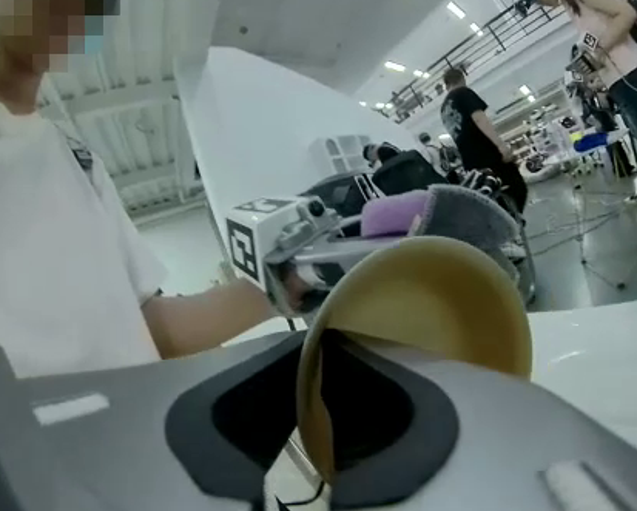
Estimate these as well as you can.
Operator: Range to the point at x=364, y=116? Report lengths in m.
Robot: 3.52 m
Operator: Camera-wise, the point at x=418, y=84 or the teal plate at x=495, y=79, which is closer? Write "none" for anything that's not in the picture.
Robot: none
